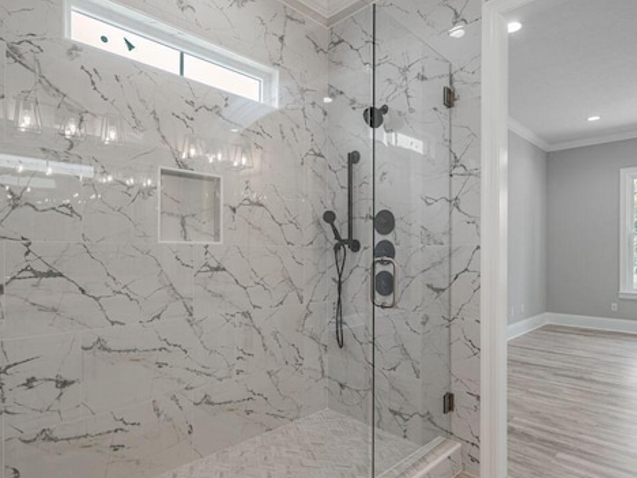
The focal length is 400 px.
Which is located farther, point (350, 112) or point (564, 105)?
point (564, 105)

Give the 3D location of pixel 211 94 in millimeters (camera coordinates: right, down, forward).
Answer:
(-581, -788, 2244)

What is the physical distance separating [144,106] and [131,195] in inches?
17.4

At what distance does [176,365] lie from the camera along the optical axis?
2.08 meters

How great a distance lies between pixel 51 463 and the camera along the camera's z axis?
5.56 feet

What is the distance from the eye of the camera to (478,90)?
2.04 metres

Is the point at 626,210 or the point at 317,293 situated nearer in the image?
the point at 317,293

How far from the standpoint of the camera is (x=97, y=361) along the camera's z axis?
1848mm

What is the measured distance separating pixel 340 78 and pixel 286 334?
5.46 ft

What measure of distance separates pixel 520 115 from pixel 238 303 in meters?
4.67

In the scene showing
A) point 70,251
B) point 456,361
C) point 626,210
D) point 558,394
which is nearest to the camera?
point 70,251

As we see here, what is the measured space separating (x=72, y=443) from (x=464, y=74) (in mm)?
2590

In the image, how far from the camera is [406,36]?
2257mm

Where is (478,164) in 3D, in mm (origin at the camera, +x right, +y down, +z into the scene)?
(832, -385, 2021)

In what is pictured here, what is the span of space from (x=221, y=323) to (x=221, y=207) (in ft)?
2.15

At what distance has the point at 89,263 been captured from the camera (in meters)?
1.83

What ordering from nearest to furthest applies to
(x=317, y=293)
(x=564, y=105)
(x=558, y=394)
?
1. (x=317, y=293)
2. (x=558, y=394)
3. (x=564, y=105)

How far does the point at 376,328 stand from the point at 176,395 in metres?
1.10

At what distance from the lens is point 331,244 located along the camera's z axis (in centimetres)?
248

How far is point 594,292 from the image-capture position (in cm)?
589

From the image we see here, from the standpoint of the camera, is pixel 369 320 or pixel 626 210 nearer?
pixel 369 320

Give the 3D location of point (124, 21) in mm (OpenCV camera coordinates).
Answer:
(-934, -1051, 2019)

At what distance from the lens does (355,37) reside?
2.47 metres
